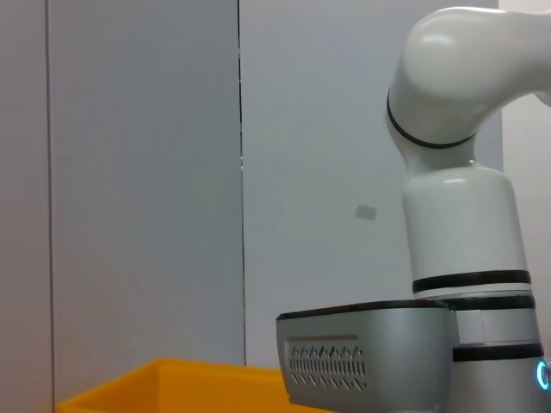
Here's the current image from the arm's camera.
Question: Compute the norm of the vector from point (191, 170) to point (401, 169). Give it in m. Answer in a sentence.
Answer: As the crow flies, point (191, 170) to point (401, 169) is 0.332 m.

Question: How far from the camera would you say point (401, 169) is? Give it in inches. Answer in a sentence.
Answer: Looking through the camera, point (401, 169) is about 32.6 in away.

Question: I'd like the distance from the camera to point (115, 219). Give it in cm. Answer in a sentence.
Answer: In this image, the depth of point (115, 219) is roughly 57.4 cm.

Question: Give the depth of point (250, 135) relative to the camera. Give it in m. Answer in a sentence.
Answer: Measured from the camera, point (250, 135) is 0.880 m away.

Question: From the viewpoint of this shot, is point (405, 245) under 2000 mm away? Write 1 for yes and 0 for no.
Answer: 1

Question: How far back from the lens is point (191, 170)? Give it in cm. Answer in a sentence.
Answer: The distance from the camera to point (191, 170) is 72.8 cm.

